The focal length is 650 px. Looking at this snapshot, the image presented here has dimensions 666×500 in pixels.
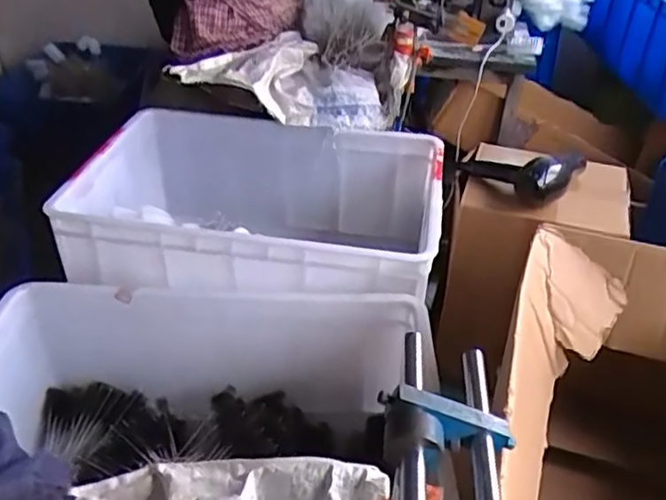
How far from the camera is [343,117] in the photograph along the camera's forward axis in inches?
50.73

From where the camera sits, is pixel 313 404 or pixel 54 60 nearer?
pixel 313 404

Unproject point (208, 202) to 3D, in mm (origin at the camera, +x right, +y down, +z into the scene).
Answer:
(-265, -101, 1389)

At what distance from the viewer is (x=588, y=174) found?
1.28 m

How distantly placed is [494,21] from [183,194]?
789 mm

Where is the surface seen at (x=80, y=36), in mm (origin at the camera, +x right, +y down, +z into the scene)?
(-965, -813, 2494)

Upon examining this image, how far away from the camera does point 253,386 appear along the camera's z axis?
1004mm

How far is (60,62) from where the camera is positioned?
2.37 m

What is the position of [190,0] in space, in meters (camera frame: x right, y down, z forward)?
(-0.307, -0.539, 1.411)

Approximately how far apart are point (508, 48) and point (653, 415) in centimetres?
89.0

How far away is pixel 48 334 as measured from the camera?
0.97 m

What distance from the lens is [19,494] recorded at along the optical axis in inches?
12.61

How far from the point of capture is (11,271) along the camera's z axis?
4.985 feet

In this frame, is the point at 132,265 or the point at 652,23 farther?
the point at 652,23

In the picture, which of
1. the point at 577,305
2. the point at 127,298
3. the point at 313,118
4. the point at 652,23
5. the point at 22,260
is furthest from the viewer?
the point at 652,23

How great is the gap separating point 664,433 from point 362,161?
72.1 cm

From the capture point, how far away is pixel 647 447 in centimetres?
88.8

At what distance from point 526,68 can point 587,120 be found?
39.7 cm

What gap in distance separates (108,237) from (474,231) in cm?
68.6

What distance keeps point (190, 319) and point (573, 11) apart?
133.1 centimetres

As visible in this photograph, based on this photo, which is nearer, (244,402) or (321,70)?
(244,402)

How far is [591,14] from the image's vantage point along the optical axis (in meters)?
1.73

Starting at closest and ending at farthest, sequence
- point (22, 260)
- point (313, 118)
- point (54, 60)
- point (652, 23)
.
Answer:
point (313, 118)
point (22, 260)
point (652, 23)
point (54, 60)
